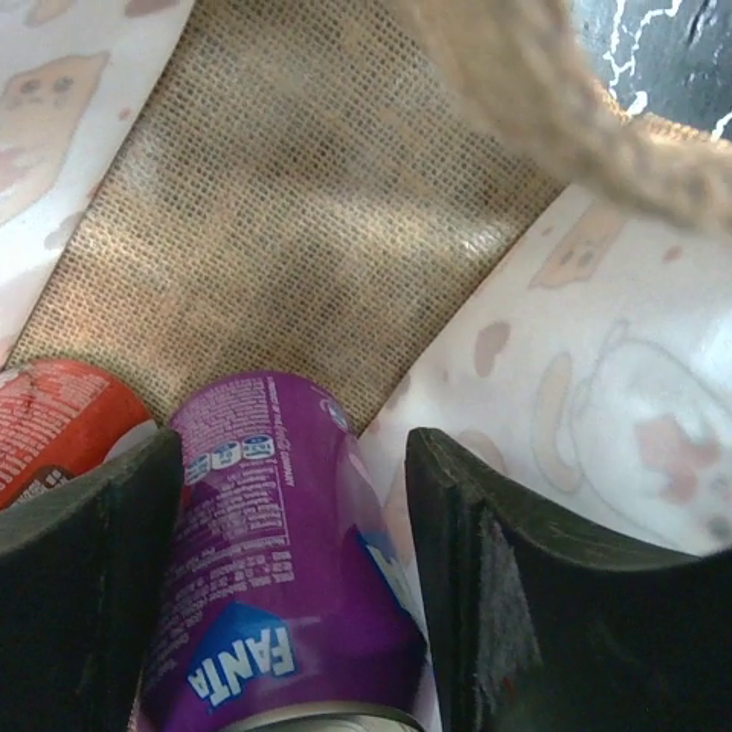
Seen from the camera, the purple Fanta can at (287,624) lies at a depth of 4.2 inches.
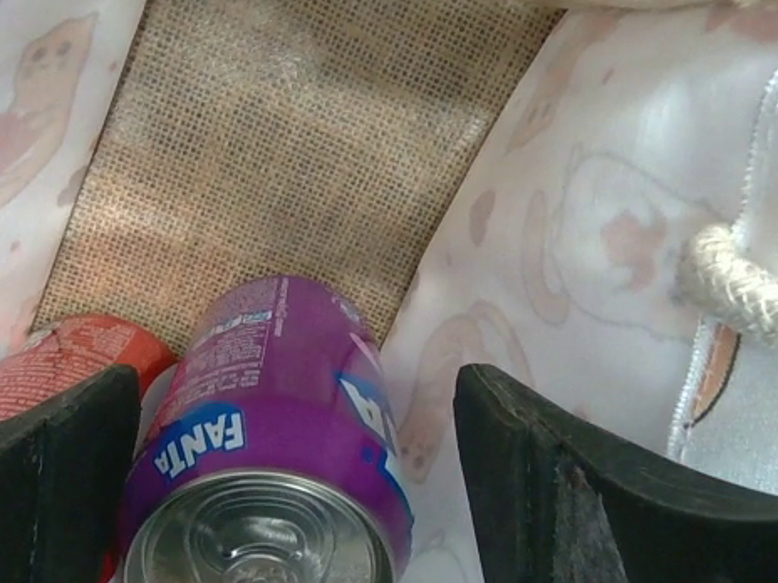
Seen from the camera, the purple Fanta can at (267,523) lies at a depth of 4.9 inches.
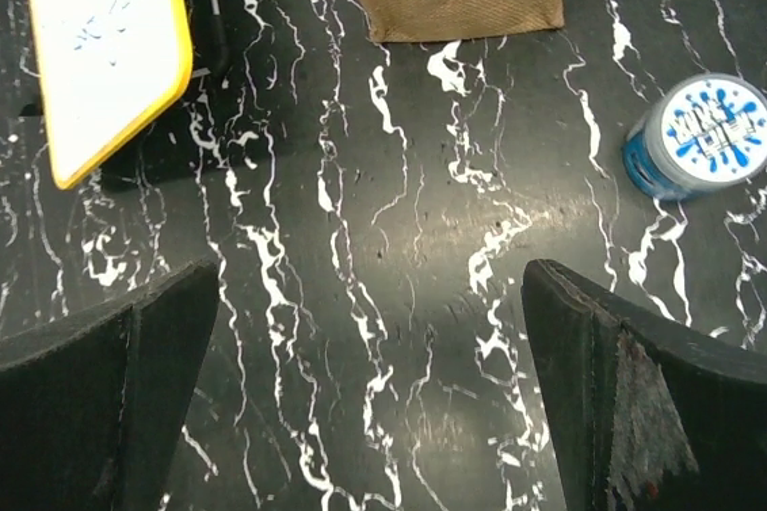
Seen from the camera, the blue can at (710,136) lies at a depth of 11.6 inches.
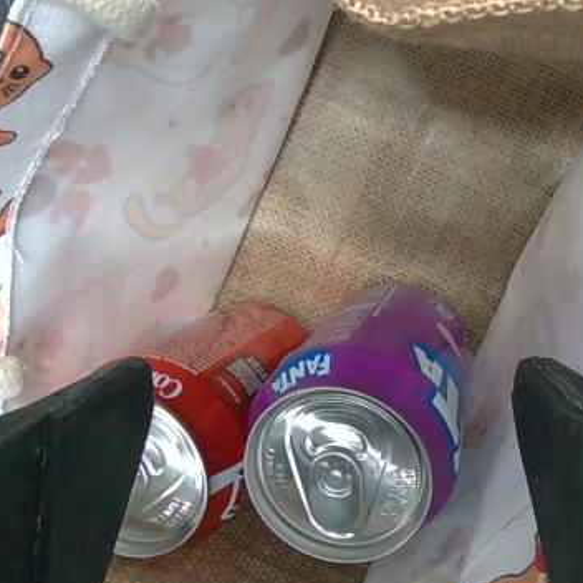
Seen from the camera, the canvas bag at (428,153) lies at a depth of 10.4 inches.
